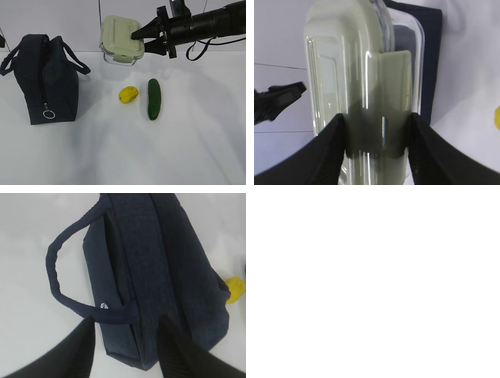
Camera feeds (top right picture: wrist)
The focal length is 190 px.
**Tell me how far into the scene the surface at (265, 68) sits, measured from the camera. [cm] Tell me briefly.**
Somewhere near 94.2 centimetres.

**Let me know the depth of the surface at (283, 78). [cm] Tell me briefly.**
98.2 centimetres, roughly.

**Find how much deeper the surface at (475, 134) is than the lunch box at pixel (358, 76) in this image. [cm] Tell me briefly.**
by 19.9 centimetres

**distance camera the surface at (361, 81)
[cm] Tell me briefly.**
9.2 centimetres or so.

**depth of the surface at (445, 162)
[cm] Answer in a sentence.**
The surface at (445, 162) sits about 6.8 centimetres away.

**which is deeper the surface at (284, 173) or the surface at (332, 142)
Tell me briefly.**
Looks like the surface at (332, 142).

